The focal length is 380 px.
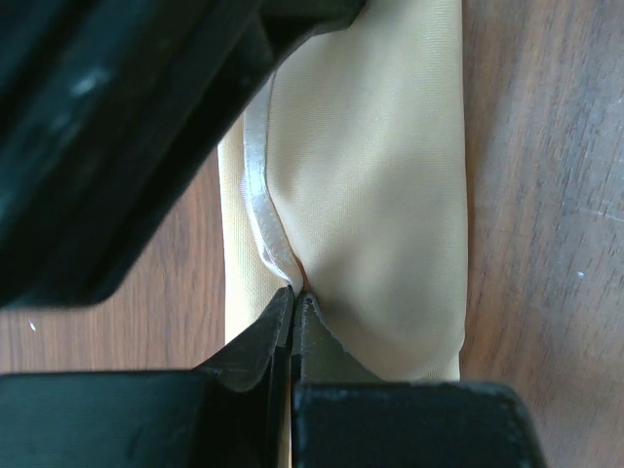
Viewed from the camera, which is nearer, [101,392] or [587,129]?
[101,392]

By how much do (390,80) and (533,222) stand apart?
62 mm

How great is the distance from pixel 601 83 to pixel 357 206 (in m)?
0.076

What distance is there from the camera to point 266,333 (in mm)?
98

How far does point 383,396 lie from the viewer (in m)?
0.032

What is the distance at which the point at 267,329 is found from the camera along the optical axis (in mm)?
102

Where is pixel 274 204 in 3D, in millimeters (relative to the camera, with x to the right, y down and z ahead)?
(-16, -12, 136)

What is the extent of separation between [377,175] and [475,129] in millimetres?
33

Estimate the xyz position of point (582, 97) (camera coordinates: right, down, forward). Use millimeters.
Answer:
(74, -39, 105)

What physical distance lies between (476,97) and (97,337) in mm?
238

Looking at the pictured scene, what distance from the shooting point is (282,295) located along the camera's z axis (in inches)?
5.26

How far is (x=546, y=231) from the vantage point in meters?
0.115

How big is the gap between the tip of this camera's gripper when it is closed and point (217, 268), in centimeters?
4.8

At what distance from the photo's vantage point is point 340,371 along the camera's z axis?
75 mm

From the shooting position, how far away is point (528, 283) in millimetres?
119

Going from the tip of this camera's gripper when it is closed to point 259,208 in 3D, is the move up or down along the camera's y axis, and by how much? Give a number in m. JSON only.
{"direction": "up", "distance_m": 0.035}

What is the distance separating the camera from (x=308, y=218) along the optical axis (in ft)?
0.440

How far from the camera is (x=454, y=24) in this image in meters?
0.112

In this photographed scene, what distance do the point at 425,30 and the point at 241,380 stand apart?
0.107m

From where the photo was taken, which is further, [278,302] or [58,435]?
[278,302]

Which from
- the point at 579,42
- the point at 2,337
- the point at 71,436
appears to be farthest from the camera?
the point at 2,337

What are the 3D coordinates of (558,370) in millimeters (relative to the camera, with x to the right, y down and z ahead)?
(76, 42, 119)

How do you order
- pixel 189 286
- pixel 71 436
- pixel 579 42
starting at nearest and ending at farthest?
1. pixel 71 436
2. pixel 579 42
3. pixel 189 286

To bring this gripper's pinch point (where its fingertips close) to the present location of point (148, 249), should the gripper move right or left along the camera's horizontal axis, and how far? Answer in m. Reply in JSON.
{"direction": "left", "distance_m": 0.079}

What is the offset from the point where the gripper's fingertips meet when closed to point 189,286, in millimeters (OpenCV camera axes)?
(-55, 0, 38)

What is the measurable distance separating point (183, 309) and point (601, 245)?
0.174 meters
